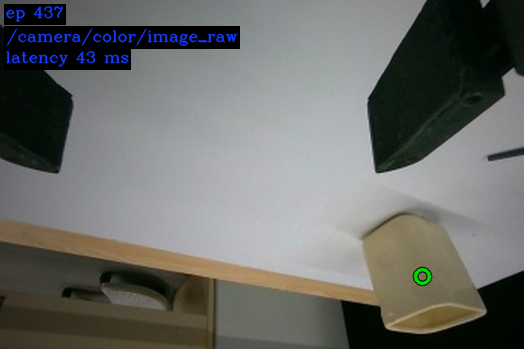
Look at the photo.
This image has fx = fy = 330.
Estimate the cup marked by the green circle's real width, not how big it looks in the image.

Approximately 3.9 inches.

